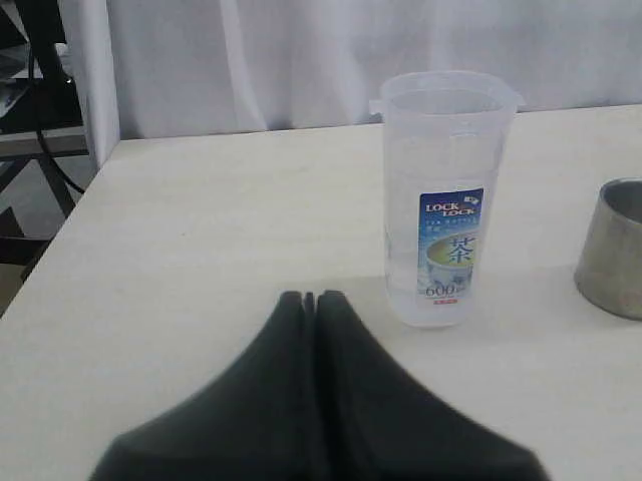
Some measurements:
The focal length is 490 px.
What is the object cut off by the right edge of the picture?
It is a shiny, silver-coloured round cup or bowl.
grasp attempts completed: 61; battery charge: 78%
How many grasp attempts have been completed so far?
61 grasp attempts have been completed.
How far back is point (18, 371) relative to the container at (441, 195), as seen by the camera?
0.055 m
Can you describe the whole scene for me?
A pale tabletop holds a clear container with a blue label and a silver-coloured vessel to its right. Pale fabric hangs behind the table, and dark gripper fingers reach in from the bottom of the view. Some dark equipment and a cable can be seen at the far left.
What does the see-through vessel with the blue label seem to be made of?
Clear plastic
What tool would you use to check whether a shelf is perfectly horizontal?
A spirit level
